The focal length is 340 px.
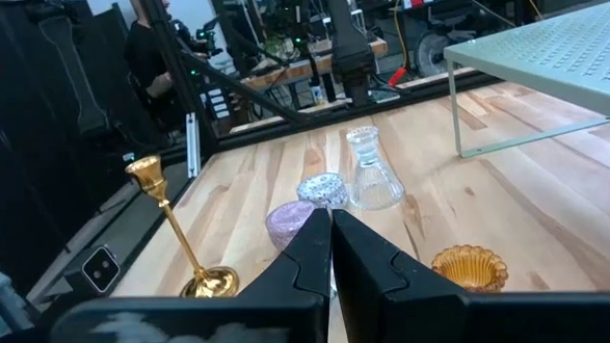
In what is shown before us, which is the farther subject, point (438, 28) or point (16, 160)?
point (438, 28)

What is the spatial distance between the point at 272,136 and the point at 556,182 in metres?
0.544

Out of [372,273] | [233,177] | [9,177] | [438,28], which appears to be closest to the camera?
[372,273]

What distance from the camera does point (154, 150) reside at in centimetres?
84.9

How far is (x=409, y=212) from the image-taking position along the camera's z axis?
394mm

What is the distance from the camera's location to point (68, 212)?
8.838 feet

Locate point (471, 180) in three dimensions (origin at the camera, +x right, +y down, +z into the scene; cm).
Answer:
(20.6, 1.1, 41.7)

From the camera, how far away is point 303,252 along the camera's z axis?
0.247ft

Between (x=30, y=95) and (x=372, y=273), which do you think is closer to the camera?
(x=372, y=273)

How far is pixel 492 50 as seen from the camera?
347 mm

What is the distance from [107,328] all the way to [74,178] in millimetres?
3402

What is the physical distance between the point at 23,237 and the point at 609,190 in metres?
2.962

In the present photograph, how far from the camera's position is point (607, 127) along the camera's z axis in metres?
0.435

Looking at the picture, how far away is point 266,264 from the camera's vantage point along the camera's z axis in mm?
383

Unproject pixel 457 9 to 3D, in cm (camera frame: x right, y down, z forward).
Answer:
(171.3, -181.2, 375.6)

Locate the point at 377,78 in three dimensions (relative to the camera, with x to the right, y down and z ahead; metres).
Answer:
(0.164, -0.209, 0.759)

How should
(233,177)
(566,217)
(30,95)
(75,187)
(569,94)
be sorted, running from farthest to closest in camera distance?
(75,187) → (30,95) → (233,177) → (566,217) → (569,94)

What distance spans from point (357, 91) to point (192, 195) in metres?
0.400

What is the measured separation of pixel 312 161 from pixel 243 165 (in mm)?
156

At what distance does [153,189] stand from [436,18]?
4.220m

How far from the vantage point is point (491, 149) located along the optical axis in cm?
46.8

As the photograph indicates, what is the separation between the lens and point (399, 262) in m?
0.071

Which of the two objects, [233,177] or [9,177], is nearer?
[233,177]
